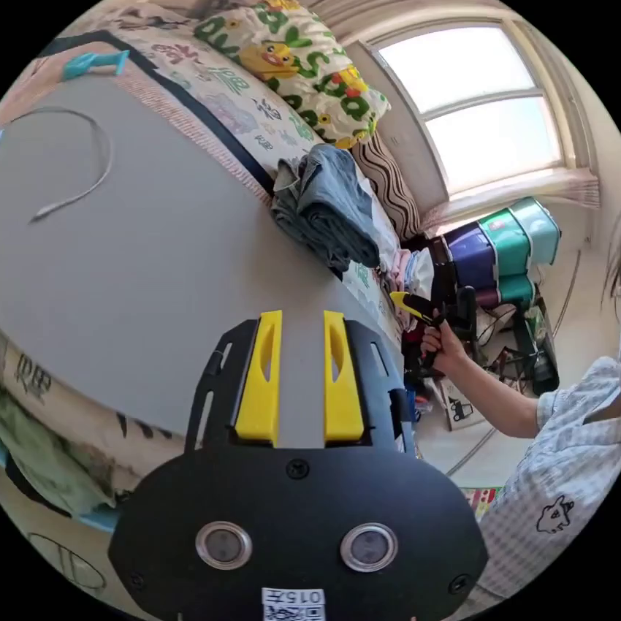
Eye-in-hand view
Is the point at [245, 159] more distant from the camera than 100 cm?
no

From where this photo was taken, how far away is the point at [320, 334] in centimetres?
50.8

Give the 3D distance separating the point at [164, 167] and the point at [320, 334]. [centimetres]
49.7

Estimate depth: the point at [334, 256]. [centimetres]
53.3

